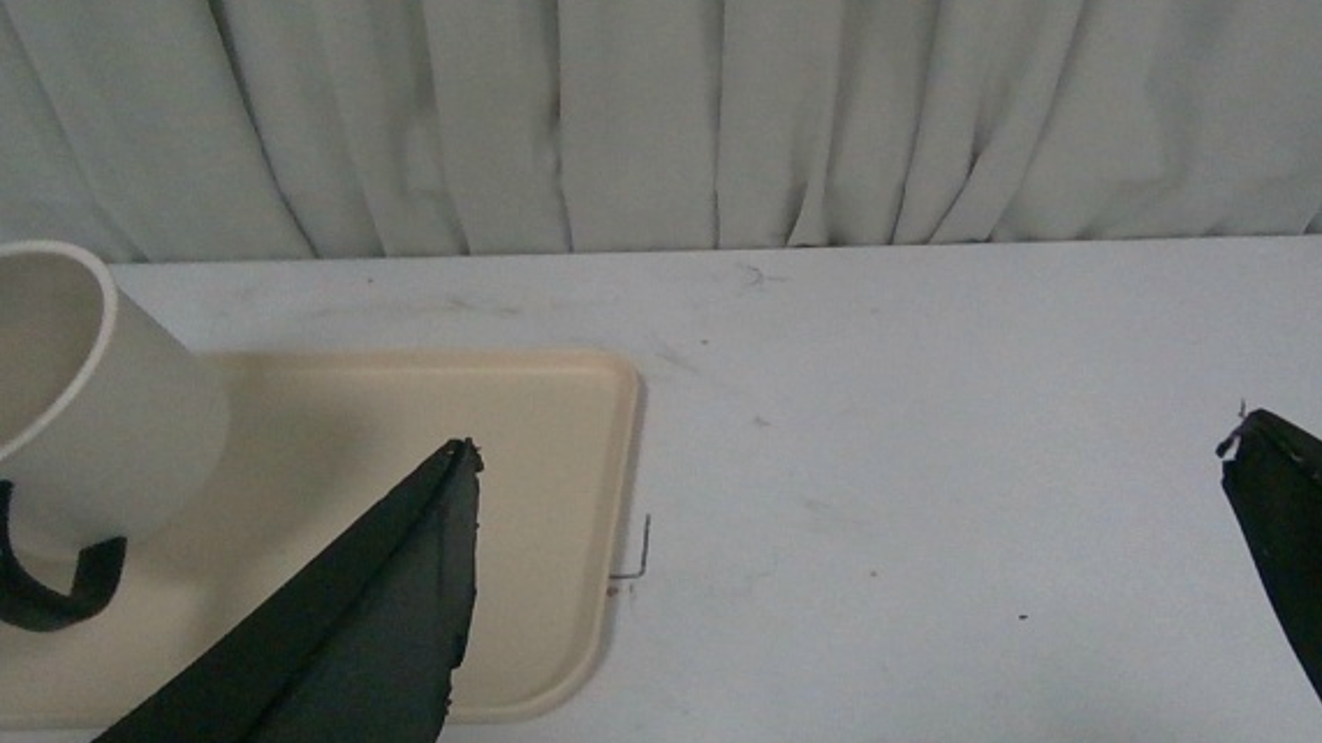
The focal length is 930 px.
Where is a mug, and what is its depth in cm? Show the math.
Position in the image: (116, 413)
Opposite edges: (114, 283), (114, 591)
Size in the image = 591 − 283 = 308 px
Real size ≈ 11.5 cm
Depth = focal length × real size / size in the image = 930 × 11.5 / 308 = 34.7 cm
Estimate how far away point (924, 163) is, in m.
0.588
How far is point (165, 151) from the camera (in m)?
0.565
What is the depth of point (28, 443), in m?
0.300
